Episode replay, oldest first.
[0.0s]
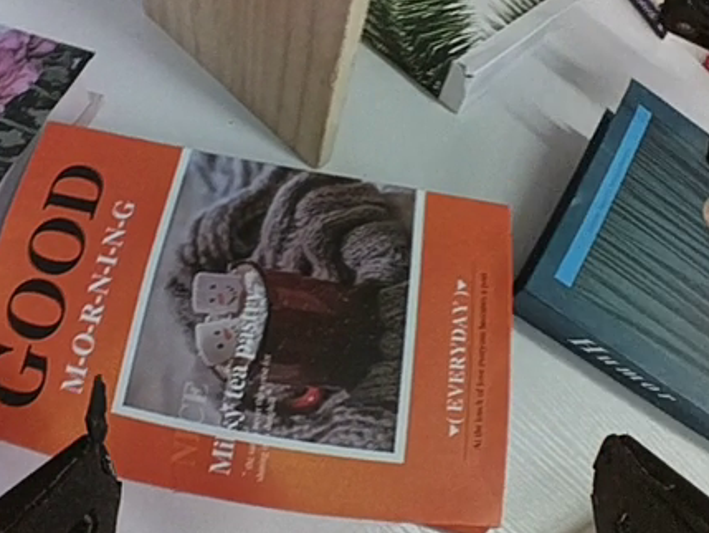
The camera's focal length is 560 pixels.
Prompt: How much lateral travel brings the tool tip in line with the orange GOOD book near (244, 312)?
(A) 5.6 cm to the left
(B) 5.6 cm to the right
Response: (A) 5.6 cm to the left

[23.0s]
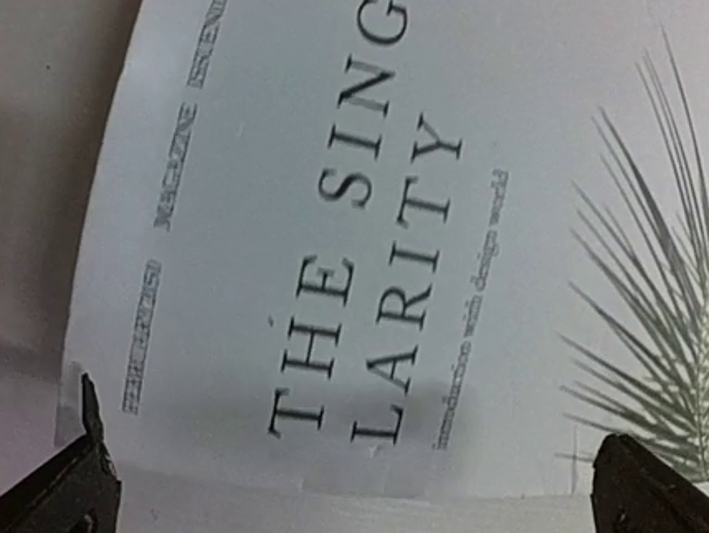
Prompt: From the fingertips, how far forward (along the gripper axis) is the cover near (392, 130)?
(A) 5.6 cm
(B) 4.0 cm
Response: (A) 5.6 cm

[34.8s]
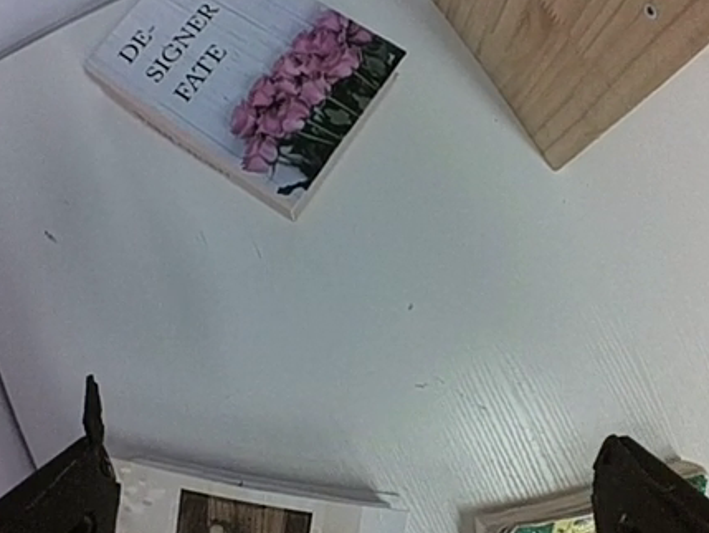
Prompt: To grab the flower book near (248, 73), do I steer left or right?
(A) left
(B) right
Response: (A) left

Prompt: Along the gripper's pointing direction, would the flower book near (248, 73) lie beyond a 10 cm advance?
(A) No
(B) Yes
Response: (B) Yes

